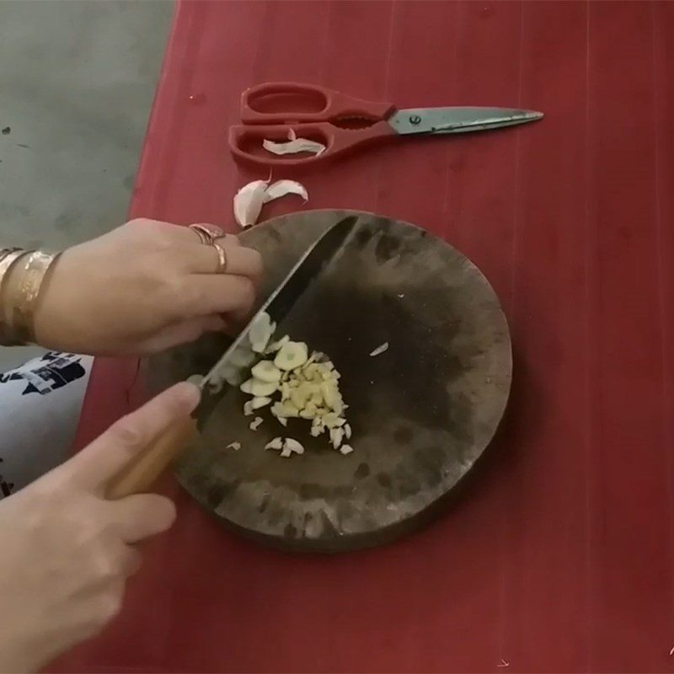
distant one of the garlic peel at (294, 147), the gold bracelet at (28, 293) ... garlic peel
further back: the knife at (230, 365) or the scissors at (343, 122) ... scissors
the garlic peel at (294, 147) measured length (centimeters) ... 4.5
